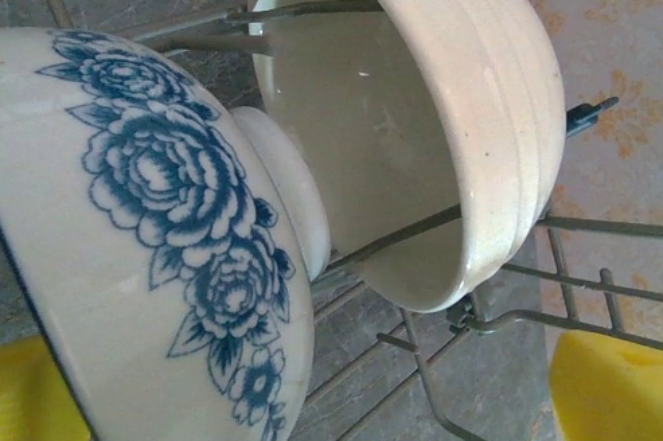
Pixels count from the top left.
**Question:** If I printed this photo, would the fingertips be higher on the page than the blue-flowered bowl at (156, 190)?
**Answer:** No

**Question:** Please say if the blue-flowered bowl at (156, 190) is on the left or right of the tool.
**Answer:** Left

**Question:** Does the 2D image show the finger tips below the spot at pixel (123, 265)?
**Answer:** Yes

